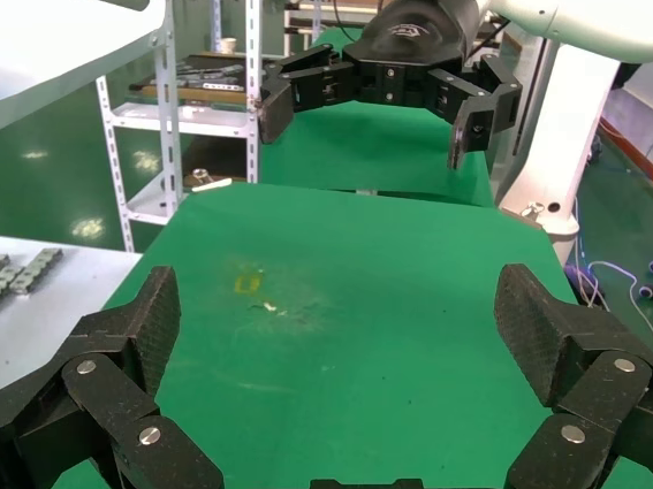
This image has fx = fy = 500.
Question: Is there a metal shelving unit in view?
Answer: Yes, a white metal shelving unit stands on the left.

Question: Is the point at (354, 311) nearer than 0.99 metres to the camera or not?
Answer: Yes

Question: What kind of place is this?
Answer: A workshop or robotics lab

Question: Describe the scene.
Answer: Two black gripper fingers frame a mostly bare green work surface with a few scuffs and a small yellow mark. Beyond it, another black gripper on a pale robot arm hangs over a second green surface. White metal shelving stands to the left, and cables lie on the floor to the right.

